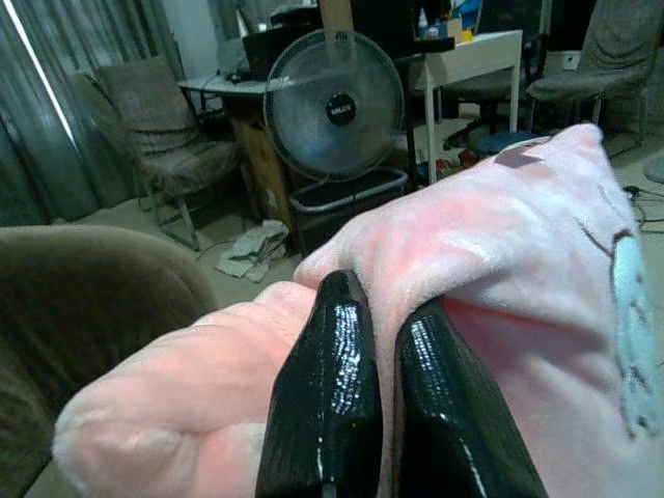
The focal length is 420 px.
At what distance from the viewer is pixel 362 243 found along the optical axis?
98mm

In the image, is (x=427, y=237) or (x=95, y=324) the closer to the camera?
(x=427, y=237)

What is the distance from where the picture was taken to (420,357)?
6.6cm

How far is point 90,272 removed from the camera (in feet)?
2.254

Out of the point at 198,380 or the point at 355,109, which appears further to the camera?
the point at 355,109

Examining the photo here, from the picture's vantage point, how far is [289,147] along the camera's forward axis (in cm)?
135.7

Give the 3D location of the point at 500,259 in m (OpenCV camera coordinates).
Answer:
(0.037, 0.002, 0.093)

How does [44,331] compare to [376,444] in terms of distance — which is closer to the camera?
[376,444]

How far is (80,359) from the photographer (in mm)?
689

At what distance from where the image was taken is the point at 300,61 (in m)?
1.297

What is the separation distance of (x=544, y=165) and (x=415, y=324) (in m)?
0.135

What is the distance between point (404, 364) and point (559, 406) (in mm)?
68

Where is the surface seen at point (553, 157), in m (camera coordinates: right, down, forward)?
(0.096, -0.040, 0.186)

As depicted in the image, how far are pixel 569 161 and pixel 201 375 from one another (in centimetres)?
16.7

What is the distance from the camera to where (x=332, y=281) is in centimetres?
7.9

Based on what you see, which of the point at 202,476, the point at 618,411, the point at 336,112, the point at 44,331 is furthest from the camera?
the point at 336,112

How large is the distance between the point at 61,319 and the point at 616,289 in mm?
747

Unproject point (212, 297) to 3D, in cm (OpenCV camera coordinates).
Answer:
(-23.0, 9.2, 82.2)

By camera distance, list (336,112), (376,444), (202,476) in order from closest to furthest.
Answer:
(376,444) → (202,476) → (336,112)

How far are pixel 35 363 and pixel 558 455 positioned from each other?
29.53 inches

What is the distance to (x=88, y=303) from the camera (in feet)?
2.251

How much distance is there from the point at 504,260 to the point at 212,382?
0.073m

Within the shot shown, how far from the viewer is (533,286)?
101 millimetres
